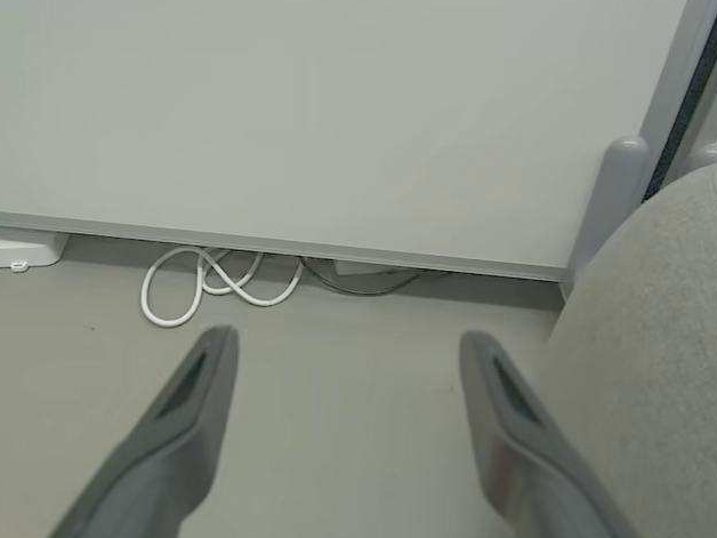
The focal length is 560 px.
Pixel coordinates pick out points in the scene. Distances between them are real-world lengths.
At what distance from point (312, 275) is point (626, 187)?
385mm

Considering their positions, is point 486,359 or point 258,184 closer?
point 486,359

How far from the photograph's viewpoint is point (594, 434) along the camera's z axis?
26.2cm

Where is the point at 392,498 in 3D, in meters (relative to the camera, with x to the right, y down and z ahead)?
(0.029, 0.207, 0.488)

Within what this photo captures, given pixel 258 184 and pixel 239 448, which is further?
pixel 258 184

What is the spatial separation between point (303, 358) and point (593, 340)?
1.254ft

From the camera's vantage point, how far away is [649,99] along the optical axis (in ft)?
1.75

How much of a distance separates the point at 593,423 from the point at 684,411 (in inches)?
2.71

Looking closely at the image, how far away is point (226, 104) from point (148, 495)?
0.56m

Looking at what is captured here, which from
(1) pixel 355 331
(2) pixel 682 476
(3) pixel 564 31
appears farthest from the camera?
(1) pixel 355 331

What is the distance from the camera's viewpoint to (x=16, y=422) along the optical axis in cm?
53.5

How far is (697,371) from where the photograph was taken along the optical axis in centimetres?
20.9

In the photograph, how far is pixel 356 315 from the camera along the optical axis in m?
0.69

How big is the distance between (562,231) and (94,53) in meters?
0.52

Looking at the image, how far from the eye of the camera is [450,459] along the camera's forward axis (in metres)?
0.52

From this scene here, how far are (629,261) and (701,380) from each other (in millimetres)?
104

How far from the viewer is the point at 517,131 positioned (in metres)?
0.57

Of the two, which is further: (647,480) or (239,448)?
(239,448)

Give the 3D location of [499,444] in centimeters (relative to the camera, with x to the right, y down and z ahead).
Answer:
(2.0, 2.6, 8.0)

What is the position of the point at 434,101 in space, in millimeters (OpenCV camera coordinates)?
(72, -161, 559)

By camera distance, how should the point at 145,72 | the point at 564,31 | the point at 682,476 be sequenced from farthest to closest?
1. the point at 145,72
2. the point at 564,31
3. the point at 682,476

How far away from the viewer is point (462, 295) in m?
0.73

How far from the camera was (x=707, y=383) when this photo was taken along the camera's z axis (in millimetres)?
201
